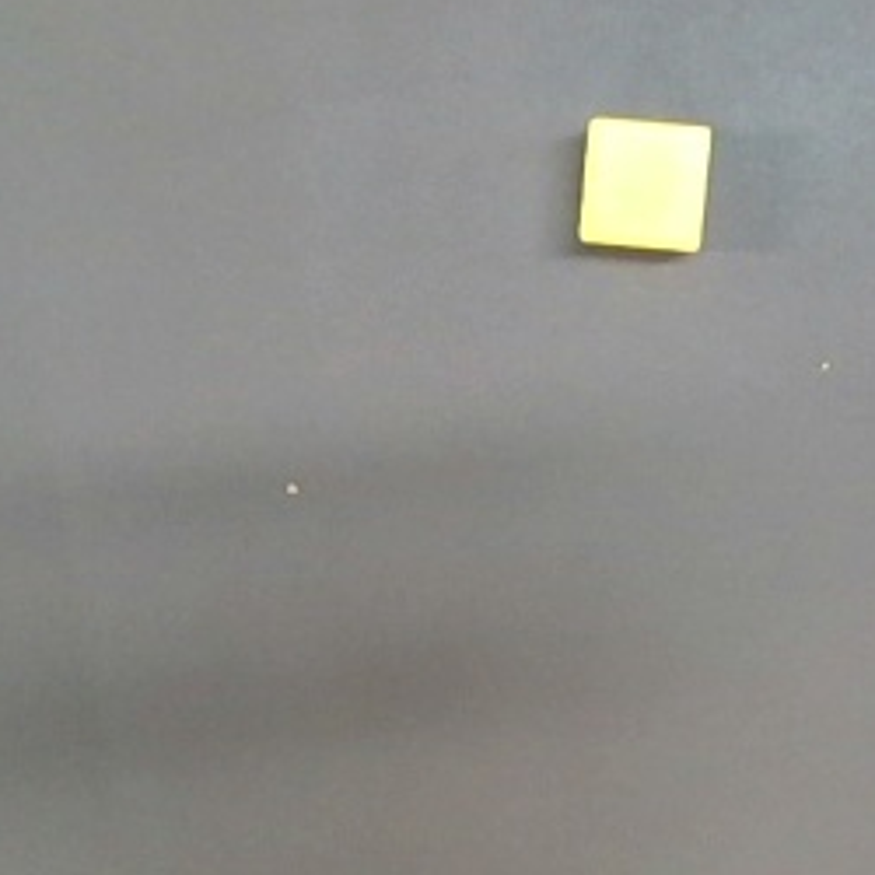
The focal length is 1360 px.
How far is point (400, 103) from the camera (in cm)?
58.1
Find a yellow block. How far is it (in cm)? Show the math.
Location: (645, 183)
Edge pixels: (577, 182), (710, 191)
Span in pixels = sqrt((710 - 577)^2 + (191 - 182)^2) = 133 px
Real span ≈ 5.3 cm
Distance = focal length * real span / span in pixels = 1360 * 5.3 / 133 = 54.2 cm
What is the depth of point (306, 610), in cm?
62.8
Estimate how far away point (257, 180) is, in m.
0.59
